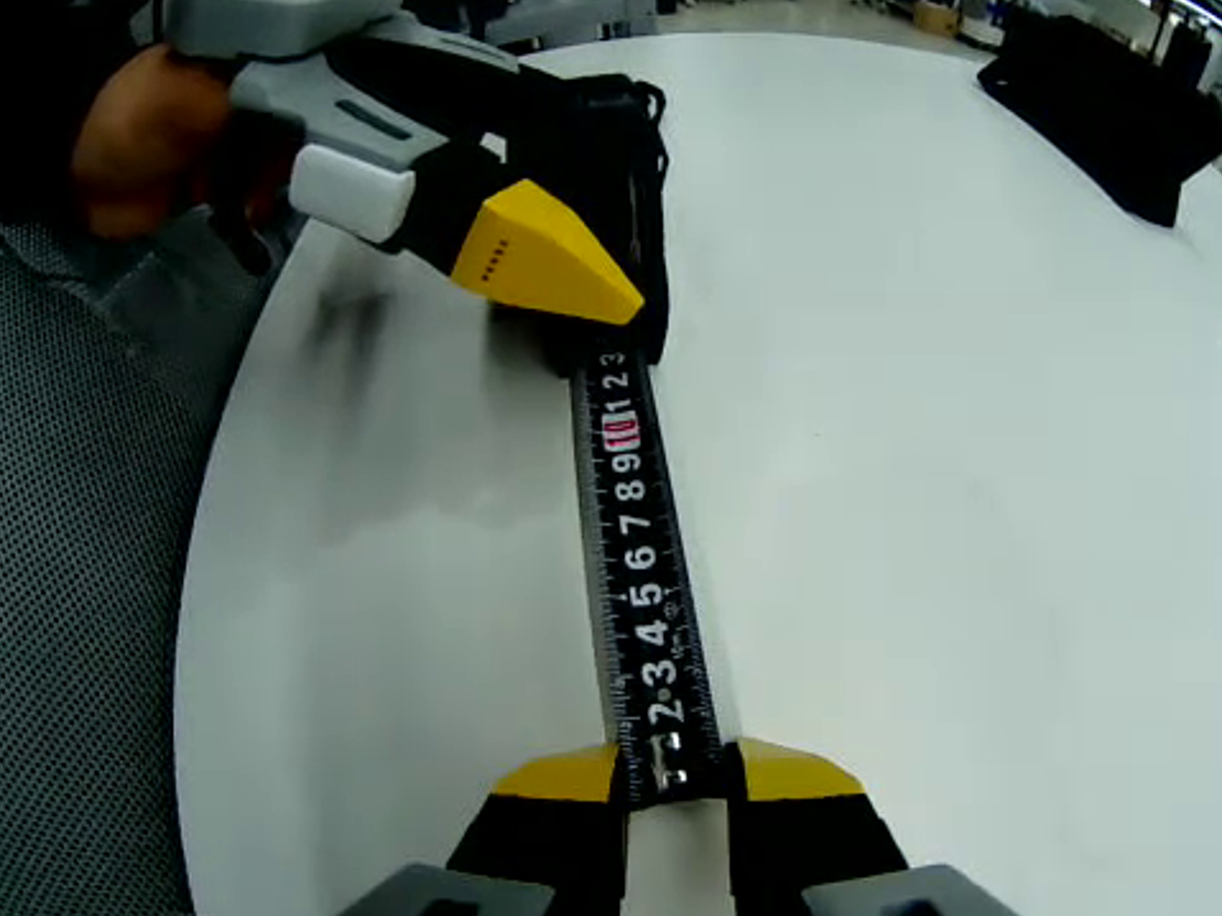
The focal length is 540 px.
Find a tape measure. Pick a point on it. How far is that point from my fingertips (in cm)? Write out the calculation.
Where the fingertips would meet: at (678, 738), depth ≈ 12.5 cm
Tape measure: at (649, 644), depth ≈ 12.4 cm
Forward = object depth - fingertip depth = 12.4 - 12.5 = -0.1 cm
Right of the fingertips ≈ -0.7 cm
Down from the fingertips ≈ -2.6 cm
Distance = √(forward² + right² + down²) = √((-0.1)² + (-0.7)² + (-2.6)²) = 2.7 cm
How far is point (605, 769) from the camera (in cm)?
9.1
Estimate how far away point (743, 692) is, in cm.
13.1
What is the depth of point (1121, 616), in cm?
13.1
